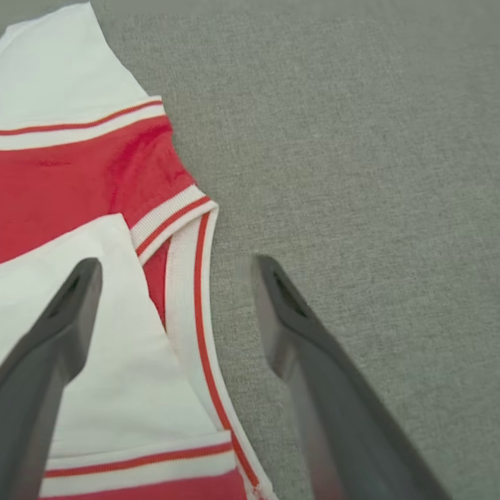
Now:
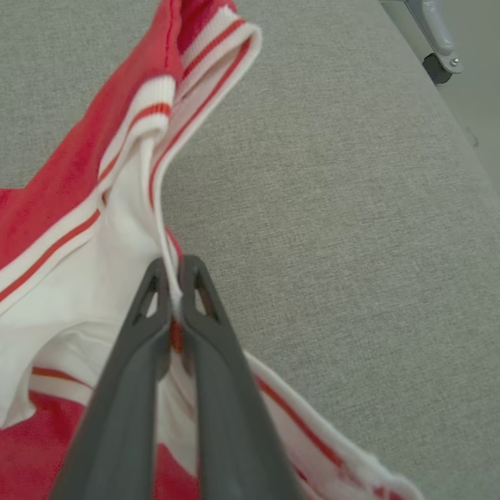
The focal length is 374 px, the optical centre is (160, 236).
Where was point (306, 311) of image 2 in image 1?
out of view
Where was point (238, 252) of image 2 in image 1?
[451, 273]
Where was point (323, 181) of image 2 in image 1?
out of view
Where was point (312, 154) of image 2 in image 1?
out of view
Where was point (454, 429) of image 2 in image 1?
out of view
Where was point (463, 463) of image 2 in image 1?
out of view
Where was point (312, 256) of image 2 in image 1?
out of view
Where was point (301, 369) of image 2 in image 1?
out of view
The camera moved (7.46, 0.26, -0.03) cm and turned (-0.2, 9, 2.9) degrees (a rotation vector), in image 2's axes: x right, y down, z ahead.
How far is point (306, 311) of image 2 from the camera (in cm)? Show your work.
Same point in image 1: out of view, so can't triangulate
Depth: about 20.3 cm
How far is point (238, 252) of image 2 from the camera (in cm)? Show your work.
Same point in image 1: (451, 273)
Lens distortion: too large to triangulate
Depth: about 20.9 cm
